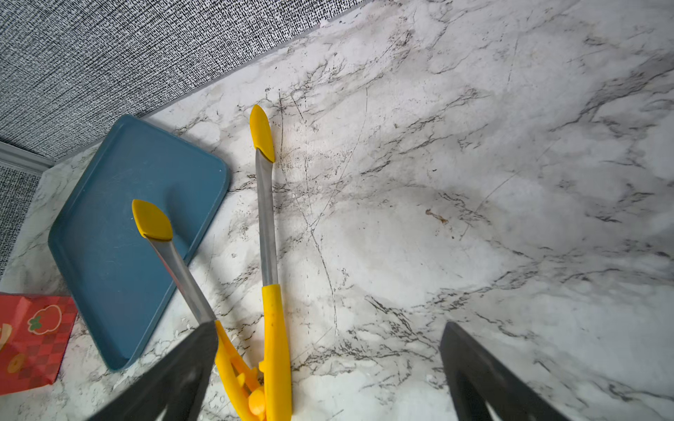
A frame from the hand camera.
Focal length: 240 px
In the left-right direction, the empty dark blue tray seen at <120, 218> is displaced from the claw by 0.336 metres to the left.
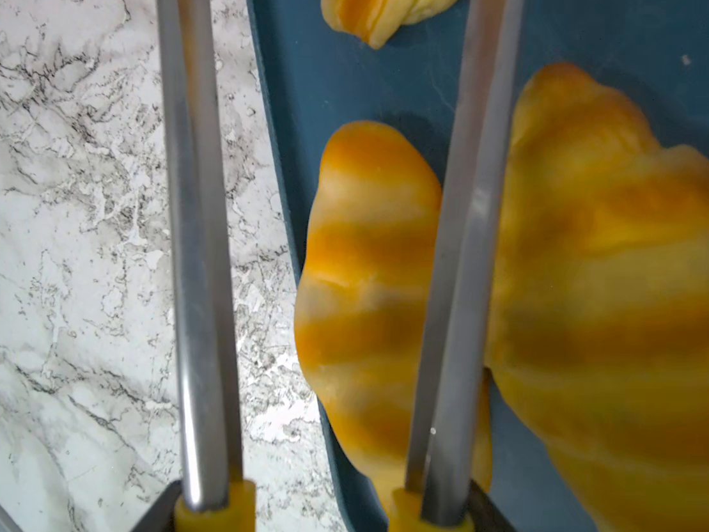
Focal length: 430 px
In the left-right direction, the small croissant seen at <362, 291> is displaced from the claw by 0.011 metres to the right.
